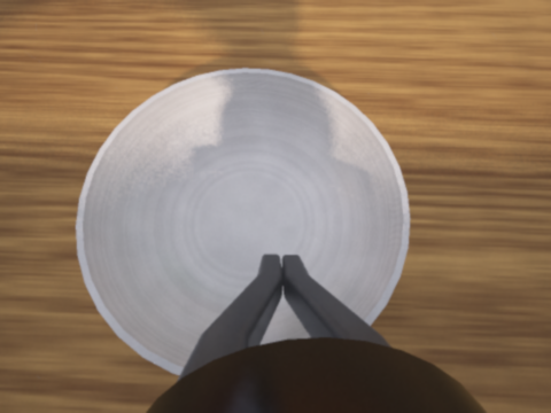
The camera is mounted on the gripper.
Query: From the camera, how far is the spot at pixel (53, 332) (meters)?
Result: 0.148 m.
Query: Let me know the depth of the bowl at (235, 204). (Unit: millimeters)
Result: 172 mm.
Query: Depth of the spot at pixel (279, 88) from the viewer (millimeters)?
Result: 160 mm.
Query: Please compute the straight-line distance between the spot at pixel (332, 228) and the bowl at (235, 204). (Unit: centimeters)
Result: 6.3 cm.
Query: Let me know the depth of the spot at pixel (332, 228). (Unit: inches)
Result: 6.4 in.
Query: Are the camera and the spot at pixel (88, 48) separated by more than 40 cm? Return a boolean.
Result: False
